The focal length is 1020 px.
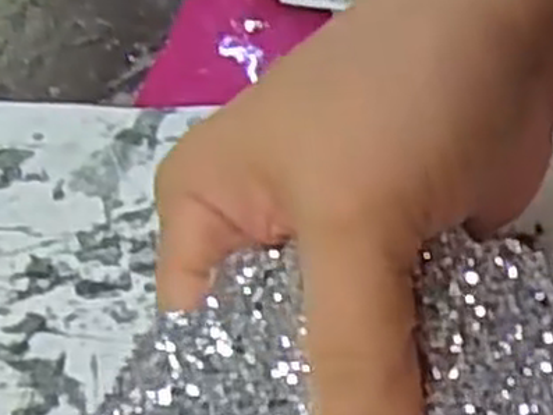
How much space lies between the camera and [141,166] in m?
0.311

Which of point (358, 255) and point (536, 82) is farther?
point (536, 82)

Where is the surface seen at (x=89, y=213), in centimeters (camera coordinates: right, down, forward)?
(-5.3, 0.1, 30.2)

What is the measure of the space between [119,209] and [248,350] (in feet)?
0.317

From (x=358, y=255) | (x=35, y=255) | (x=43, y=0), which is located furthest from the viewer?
(x=43, y=0)

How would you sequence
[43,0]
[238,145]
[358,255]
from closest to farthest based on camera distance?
1. [358,255]
2. [238,145]
3. [43,0]

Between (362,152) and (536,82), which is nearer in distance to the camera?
(362,152)

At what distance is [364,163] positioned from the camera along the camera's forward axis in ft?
0.633

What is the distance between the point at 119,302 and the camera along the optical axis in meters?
0.278

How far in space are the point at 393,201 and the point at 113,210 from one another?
128 millimetres

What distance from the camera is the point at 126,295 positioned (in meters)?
0.279

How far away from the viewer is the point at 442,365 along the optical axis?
0.217 m

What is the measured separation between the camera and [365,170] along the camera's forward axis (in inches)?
7.57

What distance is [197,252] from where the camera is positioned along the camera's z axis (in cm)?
21.9

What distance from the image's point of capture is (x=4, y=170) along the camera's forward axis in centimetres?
31.7

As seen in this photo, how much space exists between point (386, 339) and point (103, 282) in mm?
110

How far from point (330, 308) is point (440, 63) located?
5.2 cm

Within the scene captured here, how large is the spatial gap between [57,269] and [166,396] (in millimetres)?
86

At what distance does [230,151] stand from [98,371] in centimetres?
8.0

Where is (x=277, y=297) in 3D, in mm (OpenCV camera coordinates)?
(0, 19, 219)

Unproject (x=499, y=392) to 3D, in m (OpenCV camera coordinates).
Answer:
(0.047, 0.039, 0.214)

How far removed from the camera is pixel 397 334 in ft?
0.648

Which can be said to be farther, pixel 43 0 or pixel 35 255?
pixel 43 0
